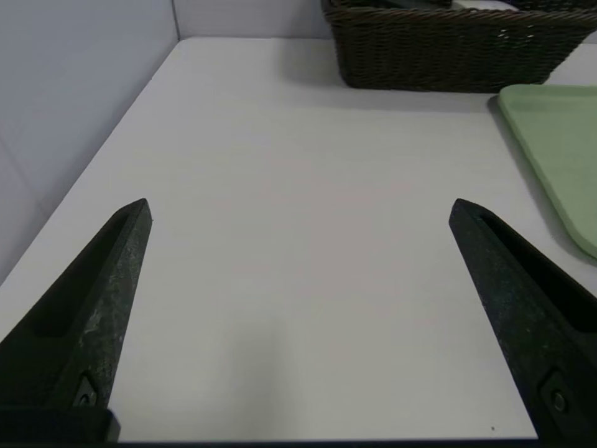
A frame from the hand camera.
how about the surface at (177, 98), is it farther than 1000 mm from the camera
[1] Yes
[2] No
2
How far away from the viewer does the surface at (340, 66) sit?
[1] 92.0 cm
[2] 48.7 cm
2
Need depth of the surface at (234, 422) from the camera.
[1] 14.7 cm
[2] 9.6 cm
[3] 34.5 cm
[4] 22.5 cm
4
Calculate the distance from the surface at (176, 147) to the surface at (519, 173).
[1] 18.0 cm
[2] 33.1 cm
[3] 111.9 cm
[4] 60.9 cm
2
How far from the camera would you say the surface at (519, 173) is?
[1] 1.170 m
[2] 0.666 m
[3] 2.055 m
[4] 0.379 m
4
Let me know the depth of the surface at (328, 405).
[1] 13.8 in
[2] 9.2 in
2
